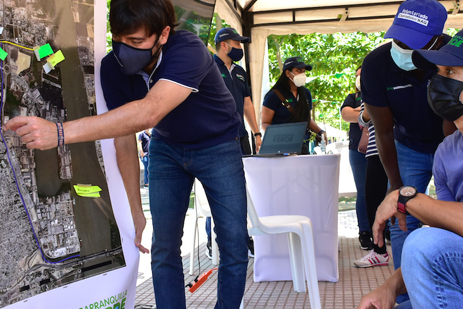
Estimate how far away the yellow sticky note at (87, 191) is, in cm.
173.1
